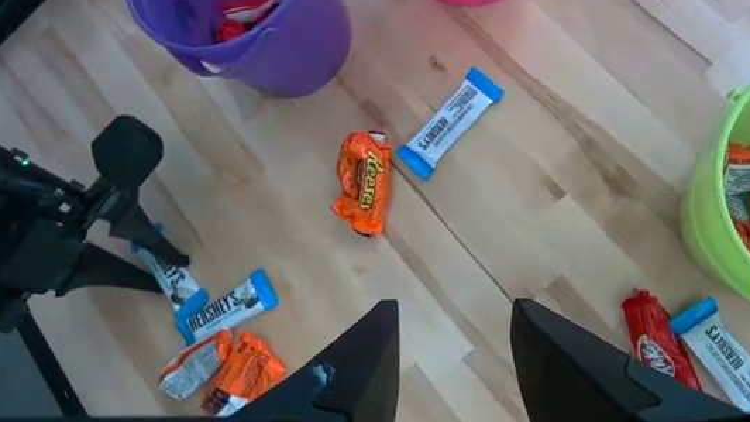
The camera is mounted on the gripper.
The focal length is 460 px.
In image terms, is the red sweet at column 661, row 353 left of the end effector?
No

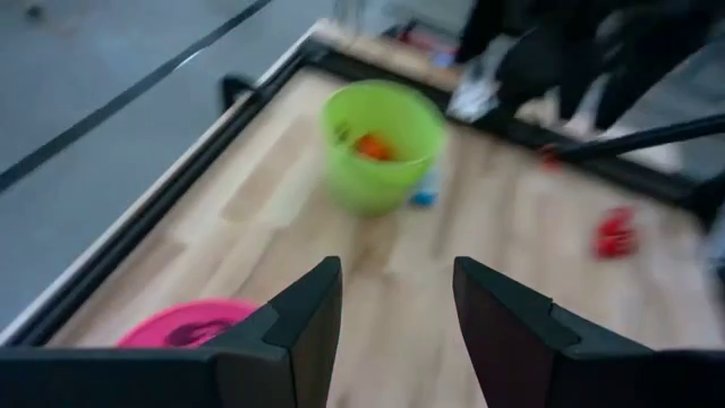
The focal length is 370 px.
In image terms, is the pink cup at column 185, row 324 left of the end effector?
Yes

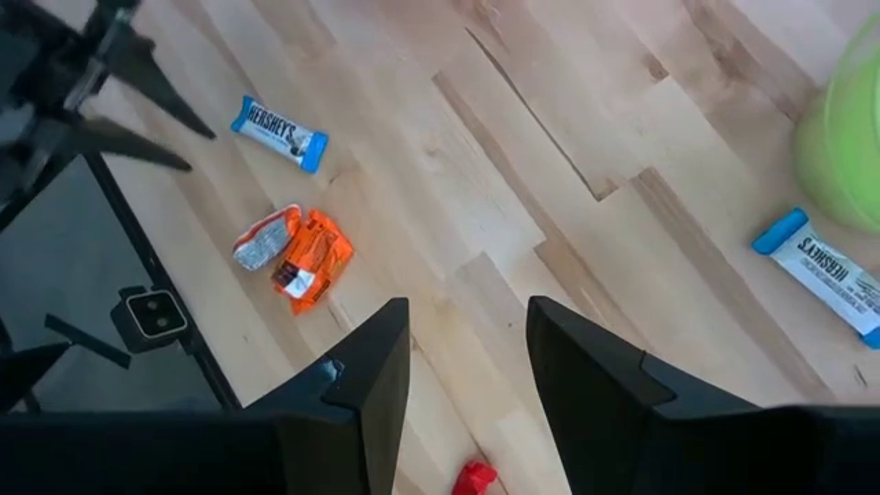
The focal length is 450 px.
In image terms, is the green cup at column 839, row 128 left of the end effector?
No

